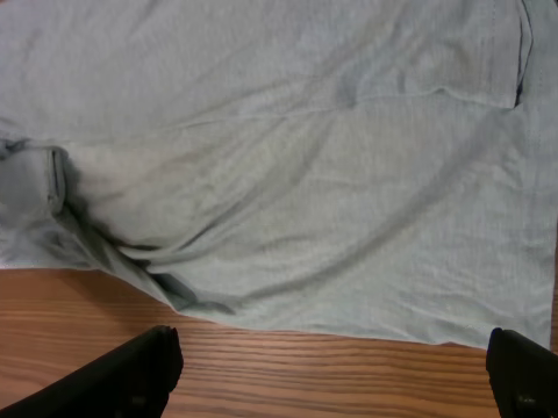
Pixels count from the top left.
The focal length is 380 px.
Prompt: Where does the cloth at 315,143 sit relative to the end effector, in its frame, along all three axes, in cm?
Response: left 1.4 cm, up 0.1 cm, forward 19.5 cm

